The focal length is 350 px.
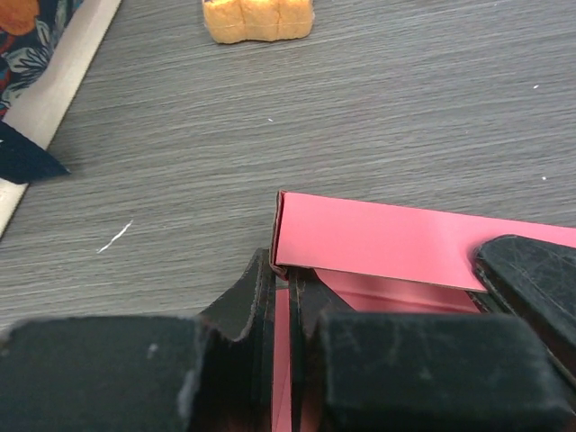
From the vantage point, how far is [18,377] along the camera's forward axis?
3.0cm

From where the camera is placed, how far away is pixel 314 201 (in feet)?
0.347

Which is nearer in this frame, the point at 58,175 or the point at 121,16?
the point at 58,175

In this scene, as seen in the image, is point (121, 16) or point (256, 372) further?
point (121, 16)

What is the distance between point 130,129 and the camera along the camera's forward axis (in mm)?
222

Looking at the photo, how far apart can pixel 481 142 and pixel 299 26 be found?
0.129m

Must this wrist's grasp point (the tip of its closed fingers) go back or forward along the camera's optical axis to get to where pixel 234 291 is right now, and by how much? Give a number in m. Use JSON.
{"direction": "back", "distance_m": 0.051}

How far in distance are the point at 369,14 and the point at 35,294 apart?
265 millimetres

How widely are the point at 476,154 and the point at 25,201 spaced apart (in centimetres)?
26.6

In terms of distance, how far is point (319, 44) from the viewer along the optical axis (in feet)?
0.745

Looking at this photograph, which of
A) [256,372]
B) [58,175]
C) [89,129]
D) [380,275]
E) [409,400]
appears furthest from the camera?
[89,129]

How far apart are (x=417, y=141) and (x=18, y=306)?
24.0cm

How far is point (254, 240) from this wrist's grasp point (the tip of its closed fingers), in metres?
0.044

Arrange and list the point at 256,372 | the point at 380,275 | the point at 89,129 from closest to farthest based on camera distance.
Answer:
the point at 256,372 → the point at 380,275 → the point at 89,129

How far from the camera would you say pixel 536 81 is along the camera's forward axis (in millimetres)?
202

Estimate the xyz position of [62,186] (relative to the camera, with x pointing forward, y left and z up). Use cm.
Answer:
(21.5, 13.9, 1.9)

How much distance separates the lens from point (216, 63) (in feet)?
0.759

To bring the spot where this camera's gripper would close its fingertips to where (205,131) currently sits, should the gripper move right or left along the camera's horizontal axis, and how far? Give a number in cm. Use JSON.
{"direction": "left", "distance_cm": 4.7}

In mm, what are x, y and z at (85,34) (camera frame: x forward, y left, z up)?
(238, 138, 125)

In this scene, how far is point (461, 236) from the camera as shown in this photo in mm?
98

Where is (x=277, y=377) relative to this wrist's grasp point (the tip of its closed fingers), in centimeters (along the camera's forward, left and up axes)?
(1.5, 0.2, -5.6)

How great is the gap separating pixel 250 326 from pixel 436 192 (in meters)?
0.149

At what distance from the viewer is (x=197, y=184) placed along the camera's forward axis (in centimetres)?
20.5

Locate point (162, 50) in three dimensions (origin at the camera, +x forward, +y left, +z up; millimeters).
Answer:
(240, 87, 114)

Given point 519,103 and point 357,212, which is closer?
point 357,212

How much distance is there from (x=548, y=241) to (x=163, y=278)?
0.169 meters

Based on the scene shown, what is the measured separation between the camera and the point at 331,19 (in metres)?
0.233
